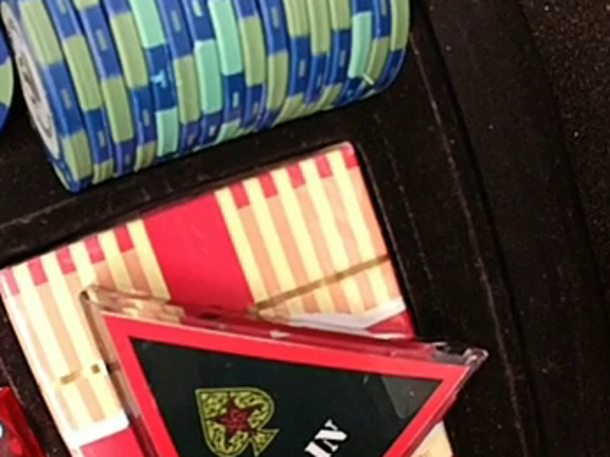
- Distance of the spot at [371, 429] from the lens (centimetres)? Round it. Tell me briefly.
- 9 centimetres or so.
- Judge whether the red-striped deck @ [220, 248] lies more than 15 centimetres away from the camera.
- Nope
- How far would I have to move to get from the red-striped deck @ [220, 248] to the spot at [519, 347] in a straight line (centimetres)? Round it. Tell me briefly.
- Roughly 5 centimetres.
- I need the actual distance from the spot at [252, 137] to the spot at [505, 327], not the on-screen one. Report lengths in centimetres. Round it. Tell me briefly.
- Roughly 5 centimetres.
- Which is closer: the spot at [120, 9], the spot at [505, 327]? Tell me briefly.
- The spot at [120, 9], by the look of it.
